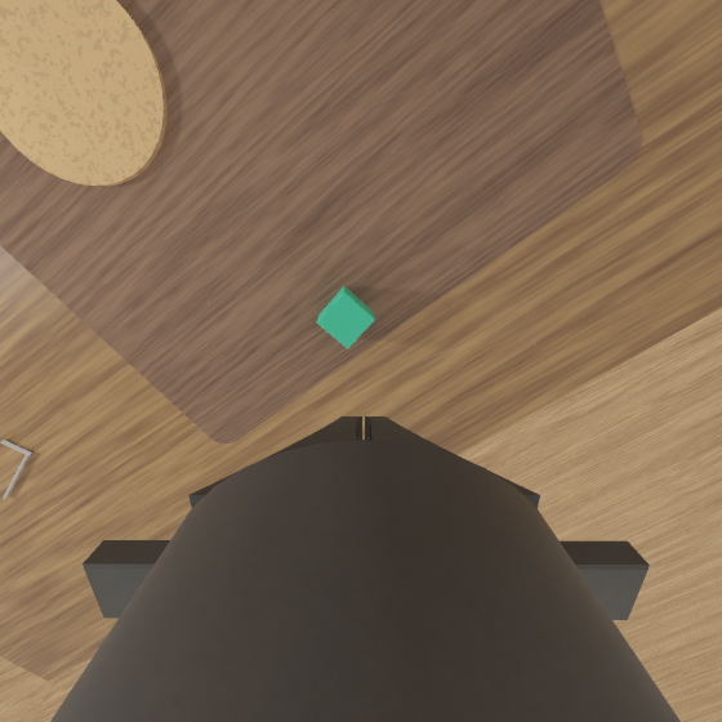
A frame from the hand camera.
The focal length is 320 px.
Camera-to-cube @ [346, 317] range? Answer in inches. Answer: 8.1 in
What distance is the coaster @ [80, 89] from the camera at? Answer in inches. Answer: 6.9 in
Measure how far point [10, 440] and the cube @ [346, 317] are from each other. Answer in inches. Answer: 11.5 in
